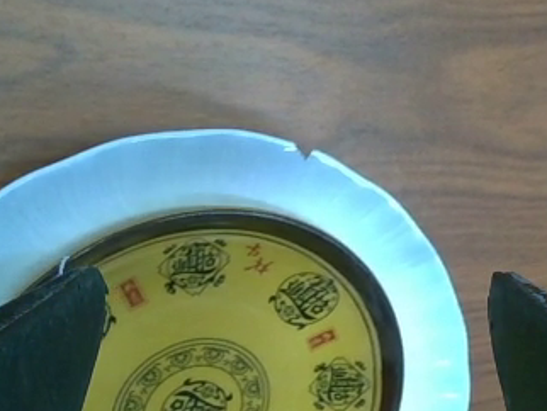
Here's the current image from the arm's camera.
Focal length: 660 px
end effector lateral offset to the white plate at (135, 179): 5 centimetres left
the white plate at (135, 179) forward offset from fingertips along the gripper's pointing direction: 5 centimetres
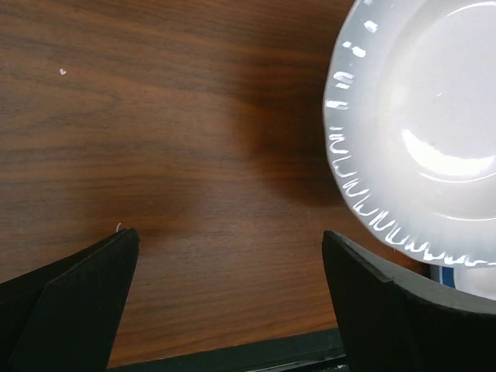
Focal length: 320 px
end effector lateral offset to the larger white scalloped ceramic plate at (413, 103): 11 centimetres right
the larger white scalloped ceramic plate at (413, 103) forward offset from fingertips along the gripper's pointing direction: 8 centimetres
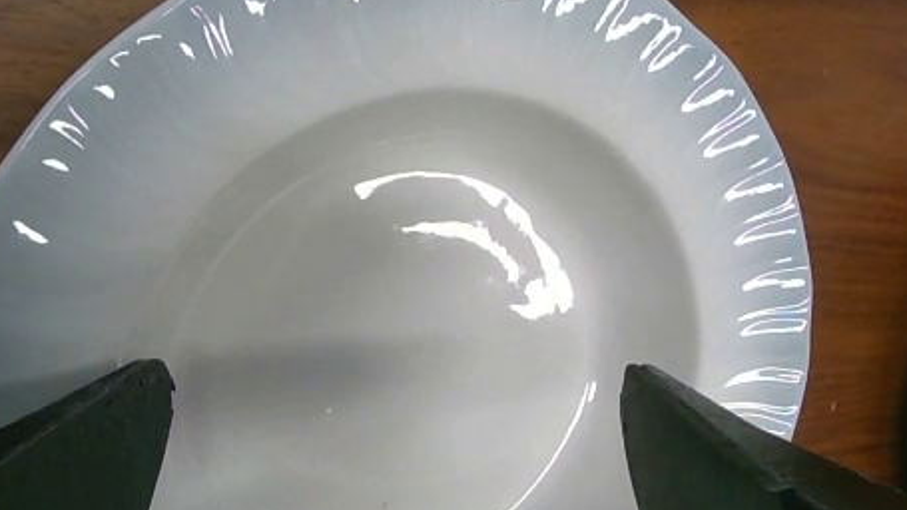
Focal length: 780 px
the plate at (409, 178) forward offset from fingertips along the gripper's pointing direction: 6 centimetres
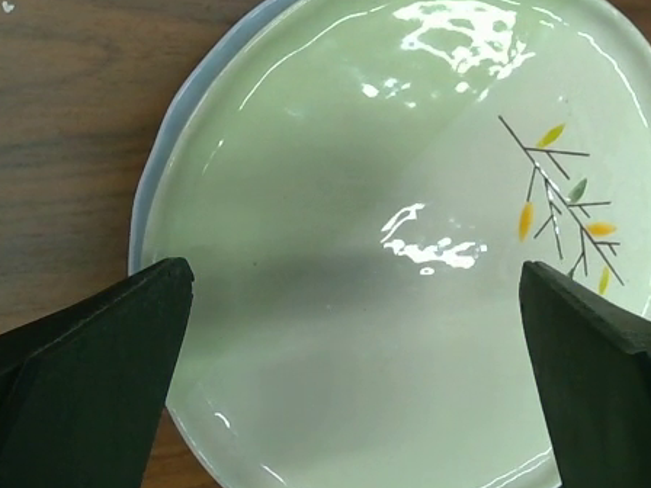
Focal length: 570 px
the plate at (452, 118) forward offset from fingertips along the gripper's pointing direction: 6 centimetres
